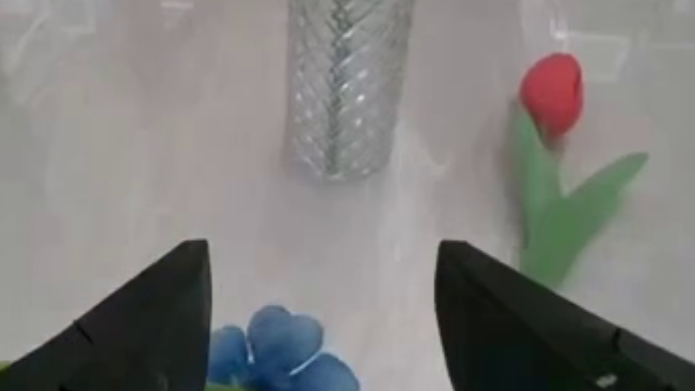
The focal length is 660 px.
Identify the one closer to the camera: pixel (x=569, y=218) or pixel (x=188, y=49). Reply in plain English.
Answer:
Pixel (x=569, y=218) sits closer.
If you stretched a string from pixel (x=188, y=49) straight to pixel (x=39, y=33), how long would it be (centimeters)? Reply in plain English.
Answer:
Around 10.0 cm, point to point.
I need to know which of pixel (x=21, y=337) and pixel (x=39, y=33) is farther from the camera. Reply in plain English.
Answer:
I think pixel (x=39, y=33).
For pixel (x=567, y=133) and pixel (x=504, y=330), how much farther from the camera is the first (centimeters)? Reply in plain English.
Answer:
Depth difference is 27.6 cm.
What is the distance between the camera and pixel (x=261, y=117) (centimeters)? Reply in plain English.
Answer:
I'd say 35.2 cm.
